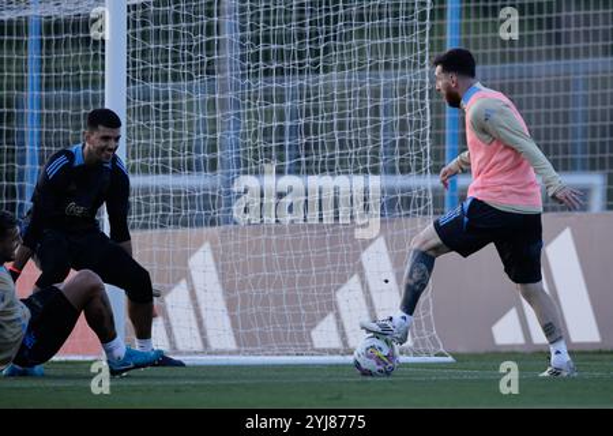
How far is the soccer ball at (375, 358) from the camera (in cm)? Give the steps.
Opposite edges: (353, 356), (397, 356)
Physical span ≈ 27.3 cm
Span in the image = 397 - 353 = 44 px
Focal length ≈ 2960 px
Distance from the camera = focal length * physical span / span in the image = 2960 * 27.3 / 44 = 1836.5 cm
